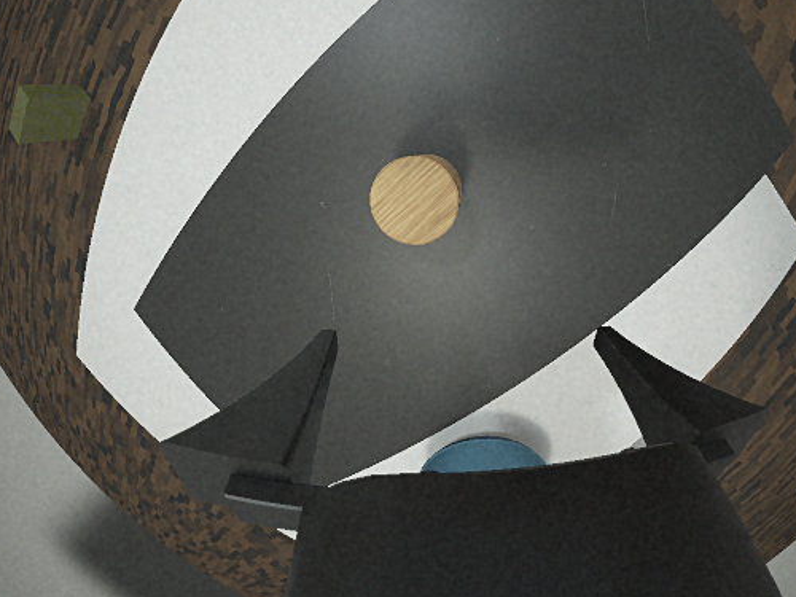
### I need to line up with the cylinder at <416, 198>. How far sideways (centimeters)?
1.5 cm left

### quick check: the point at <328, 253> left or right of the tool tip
left

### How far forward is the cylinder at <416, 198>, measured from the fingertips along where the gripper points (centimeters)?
11.5 cm

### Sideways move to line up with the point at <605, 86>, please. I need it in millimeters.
123 mm right

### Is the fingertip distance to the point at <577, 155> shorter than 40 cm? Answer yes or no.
yes

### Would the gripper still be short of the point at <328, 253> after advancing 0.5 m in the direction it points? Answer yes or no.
no

